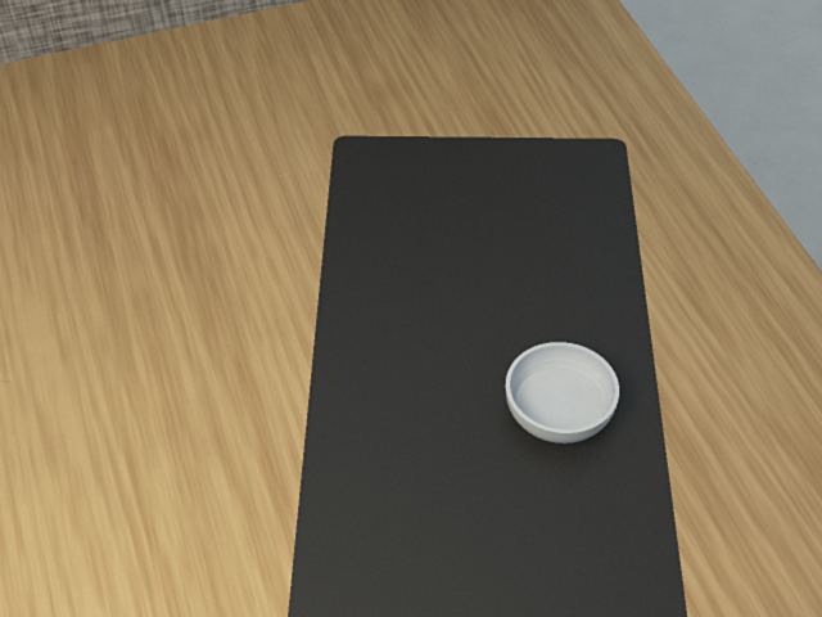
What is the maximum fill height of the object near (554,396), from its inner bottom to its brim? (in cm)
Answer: 2.1 centimetres.
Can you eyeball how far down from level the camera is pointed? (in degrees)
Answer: 50°.
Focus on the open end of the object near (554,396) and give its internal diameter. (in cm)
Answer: 7.8 centimetres.
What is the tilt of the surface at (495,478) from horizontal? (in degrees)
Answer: 0°.
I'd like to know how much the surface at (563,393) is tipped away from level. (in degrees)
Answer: 0°.
